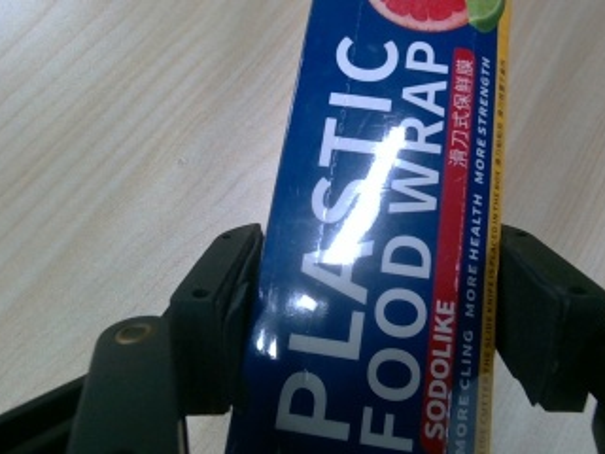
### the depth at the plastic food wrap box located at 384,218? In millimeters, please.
~81mm

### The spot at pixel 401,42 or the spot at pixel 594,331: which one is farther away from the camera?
the spot at pixel 401,42

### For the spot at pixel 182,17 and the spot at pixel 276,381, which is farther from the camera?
the spot at pixel 182,17

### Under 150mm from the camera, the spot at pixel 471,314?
yep

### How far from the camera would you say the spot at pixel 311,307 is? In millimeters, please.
~79mm

